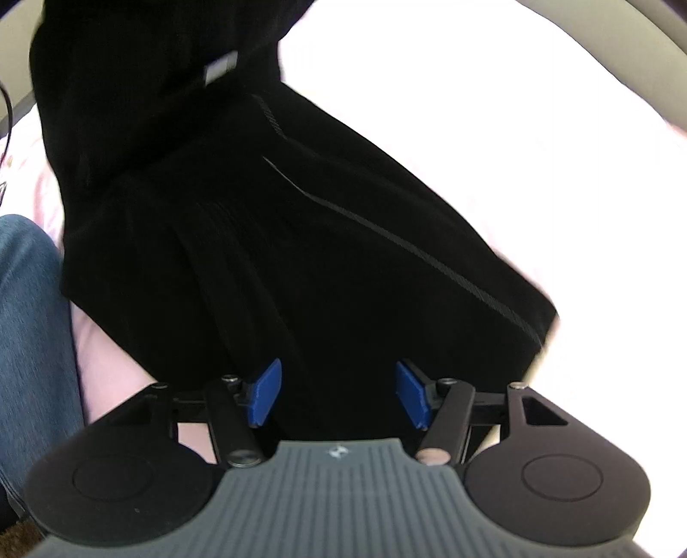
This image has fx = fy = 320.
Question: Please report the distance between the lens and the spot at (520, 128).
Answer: roughly 33.5 cm

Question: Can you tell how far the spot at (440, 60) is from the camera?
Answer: roughly 38.1 cm

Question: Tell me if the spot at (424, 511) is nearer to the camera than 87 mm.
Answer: yes

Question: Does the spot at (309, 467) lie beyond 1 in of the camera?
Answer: yes

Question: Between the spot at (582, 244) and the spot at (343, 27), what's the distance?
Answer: roughly 48.6 cm

